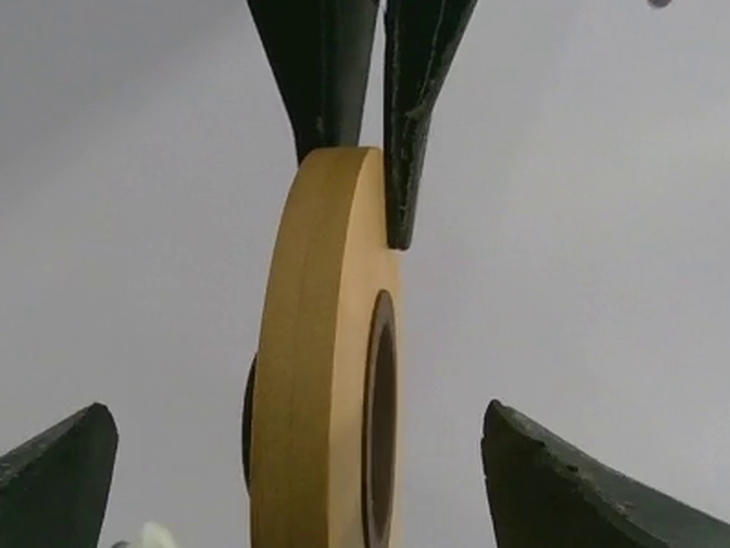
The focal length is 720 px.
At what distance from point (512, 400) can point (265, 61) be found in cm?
38.2

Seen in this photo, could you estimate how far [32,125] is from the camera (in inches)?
25.26

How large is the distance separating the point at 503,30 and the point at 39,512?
61.5 cm

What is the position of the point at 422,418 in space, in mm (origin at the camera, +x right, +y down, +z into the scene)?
(51, 131, 644)

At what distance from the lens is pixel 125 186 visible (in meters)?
0.651

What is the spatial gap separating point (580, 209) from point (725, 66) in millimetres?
177

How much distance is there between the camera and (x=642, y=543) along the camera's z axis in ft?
0.263

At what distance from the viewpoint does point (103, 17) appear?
655 millimetres

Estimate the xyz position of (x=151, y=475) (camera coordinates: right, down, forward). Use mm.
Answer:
(-197, 186, 640)

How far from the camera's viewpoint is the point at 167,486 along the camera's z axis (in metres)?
0.642

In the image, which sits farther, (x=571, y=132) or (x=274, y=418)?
(x=571, y=132)

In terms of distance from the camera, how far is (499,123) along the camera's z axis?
0.640 m

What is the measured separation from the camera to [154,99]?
0.658m

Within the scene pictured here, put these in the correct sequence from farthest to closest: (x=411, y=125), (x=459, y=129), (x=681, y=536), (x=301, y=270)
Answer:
(x=459, y=129) > (x=411, y=125) > (x=301, y=270) > (x=681, y=536)

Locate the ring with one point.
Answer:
[318, 484]

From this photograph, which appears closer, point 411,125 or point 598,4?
point 411,125

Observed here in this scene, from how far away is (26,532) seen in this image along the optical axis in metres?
0.094

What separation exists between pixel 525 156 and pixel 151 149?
33.5cm
